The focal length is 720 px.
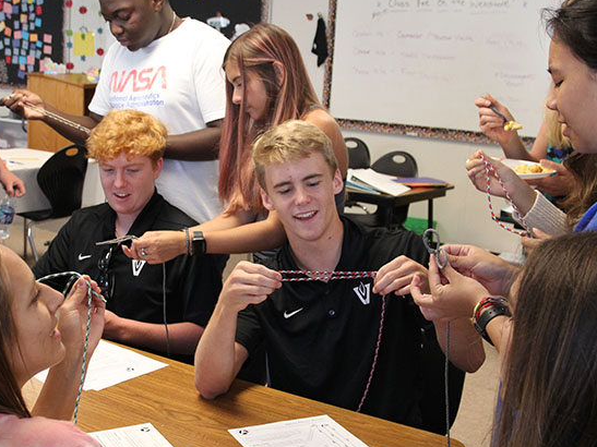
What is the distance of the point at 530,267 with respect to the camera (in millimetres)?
990

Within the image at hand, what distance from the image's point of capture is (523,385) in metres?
0.97

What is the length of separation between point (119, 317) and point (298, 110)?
0.91 meters

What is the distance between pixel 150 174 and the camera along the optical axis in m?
2.50

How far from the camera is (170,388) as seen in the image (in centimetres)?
179

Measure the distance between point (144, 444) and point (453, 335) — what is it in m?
0.81

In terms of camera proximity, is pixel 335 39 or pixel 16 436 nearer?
pixel 16 436

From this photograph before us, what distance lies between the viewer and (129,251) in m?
2.08

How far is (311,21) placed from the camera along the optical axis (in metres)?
6.83

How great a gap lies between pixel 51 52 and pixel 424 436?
26.9ft

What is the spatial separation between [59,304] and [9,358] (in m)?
0.22

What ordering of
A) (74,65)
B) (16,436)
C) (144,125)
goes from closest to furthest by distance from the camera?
(16,436), (144,125), (74,65)

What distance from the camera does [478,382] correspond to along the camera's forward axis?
402cm

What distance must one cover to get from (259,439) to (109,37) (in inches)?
293

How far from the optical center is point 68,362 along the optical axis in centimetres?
143

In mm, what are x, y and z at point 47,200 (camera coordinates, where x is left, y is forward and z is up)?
(1803, 5039, 169)

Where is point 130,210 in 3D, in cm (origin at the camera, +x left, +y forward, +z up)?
(59, 248, 4)

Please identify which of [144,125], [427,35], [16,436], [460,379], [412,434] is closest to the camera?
[16,436]

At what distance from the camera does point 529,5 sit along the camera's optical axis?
573 centimetres

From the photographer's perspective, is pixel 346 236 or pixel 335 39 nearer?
pixel 346 236

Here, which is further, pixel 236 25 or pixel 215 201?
pixel 236 25

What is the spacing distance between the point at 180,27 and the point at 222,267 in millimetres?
1026

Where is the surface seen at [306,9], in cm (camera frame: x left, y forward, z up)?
(-7, 685, 203)
